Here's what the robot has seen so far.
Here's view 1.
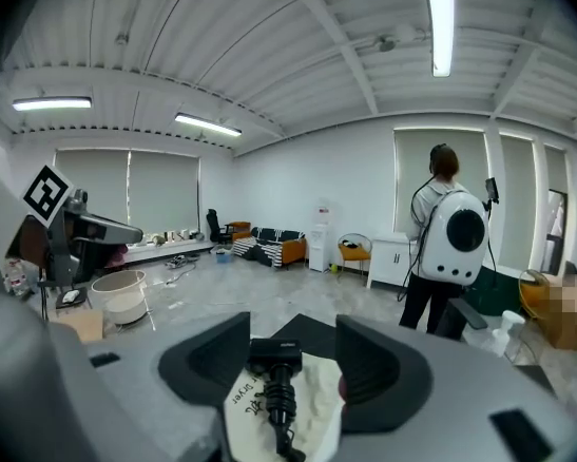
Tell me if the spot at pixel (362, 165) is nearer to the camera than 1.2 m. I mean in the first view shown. no
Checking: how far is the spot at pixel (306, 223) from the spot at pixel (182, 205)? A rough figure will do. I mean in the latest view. Around 3.1 m, point to point.
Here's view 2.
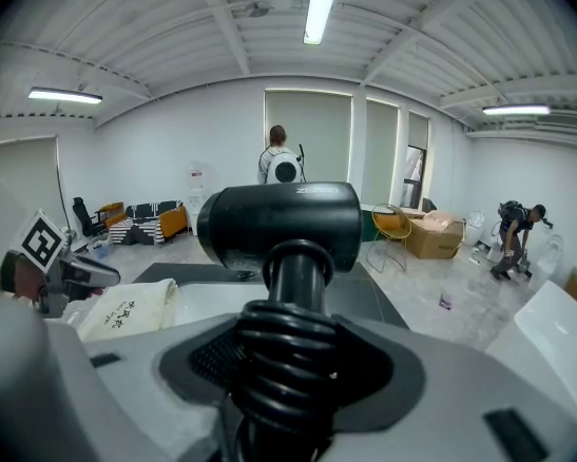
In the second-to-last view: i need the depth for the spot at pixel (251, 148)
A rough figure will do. Approximately 3.7 m.
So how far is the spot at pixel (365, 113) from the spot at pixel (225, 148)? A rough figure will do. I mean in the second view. Estimated: 2.5 m.
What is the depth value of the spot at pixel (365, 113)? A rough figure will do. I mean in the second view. It's roughly 2.3 m from the lens.
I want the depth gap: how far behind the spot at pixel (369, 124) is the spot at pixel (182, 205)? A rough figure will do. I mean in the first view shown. Depth difference is 1.3 m.
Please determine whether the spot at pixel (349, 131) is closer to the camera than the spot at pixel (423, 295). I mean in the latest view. no
